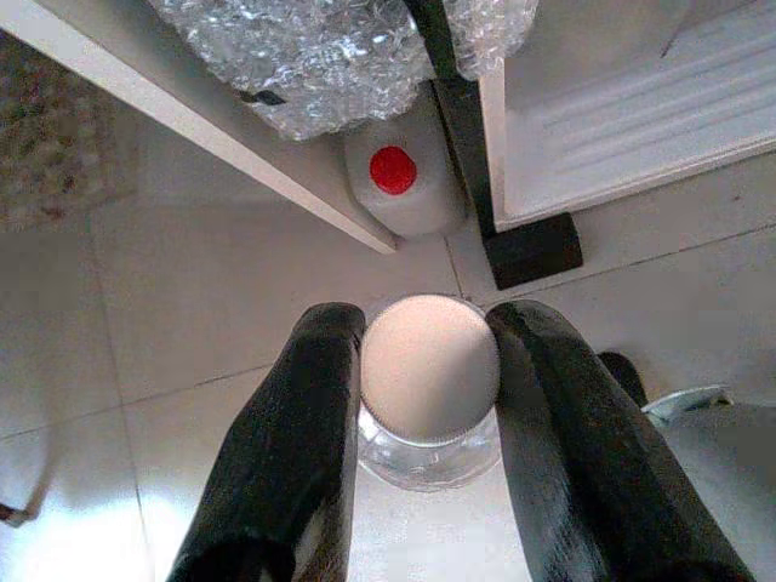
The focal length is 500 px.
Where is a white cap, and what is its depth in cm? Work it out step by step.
Pixel: (429, 354)
Edge pixels: (430, 295), (430, 443)
Apparent size = 443 - 295 = 148 px
True size ≈ 2.7 cm
Distance = focal length * true size / apparent size = 500 * 2.7 / 148 = 9.1 cm
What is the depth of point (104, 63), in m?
0.199
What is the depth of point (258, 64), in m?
0.168
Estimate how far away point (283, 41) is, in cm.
15.9
